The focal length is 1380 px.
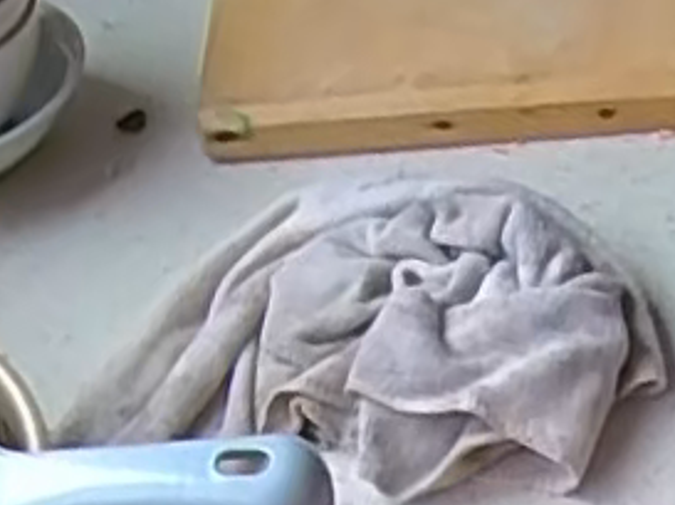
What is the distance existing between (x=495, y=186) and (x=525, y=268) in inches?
2.07

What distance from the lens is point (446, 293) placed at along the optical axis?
596 millimetres

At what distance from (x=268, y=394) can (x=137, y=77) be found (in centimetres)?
27.9

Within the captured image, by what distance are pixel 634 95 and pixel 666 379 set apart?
191 mm

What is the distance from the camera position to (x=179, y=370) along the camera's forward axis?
59.5cm

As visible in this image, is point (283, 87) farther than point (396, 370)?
Yes

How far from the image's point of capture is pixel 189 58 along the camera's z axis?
0.79 metres

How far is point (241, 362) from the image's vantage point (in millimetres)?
602

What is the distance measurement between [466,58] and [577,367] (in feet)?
0.78

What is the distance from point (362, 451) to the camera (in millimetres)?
554

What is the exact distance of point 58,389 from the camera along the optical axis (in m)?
0.63

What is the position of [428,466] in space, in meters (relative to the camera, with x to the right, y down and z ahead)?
(0.037, 0.087, 0.556)

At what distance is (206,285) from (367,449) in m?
0.13

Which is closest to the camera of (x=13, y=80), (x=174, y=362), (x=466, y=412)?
(x=466, y=412)

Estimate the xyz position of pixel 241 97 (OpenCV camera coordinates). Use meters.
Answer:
(-0.050, -0.080, 0.728)

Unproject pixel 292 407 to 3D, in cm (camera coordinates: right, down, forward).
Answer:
(-1.9, 6.4, 57.1)

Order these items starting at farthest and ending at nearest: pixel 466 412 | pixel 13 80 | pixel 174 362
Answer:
pixel 13 80 → pixel 174 362 → pixel 466 412

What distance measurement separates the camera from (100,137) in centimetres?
75.2

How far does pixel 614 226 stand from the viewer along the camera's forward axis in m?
0.67

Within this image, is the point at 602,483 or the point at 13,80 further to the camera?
the point at 13,80

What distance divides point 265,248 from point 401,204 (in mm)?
66

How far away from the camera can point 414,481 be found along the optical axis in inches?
21.64
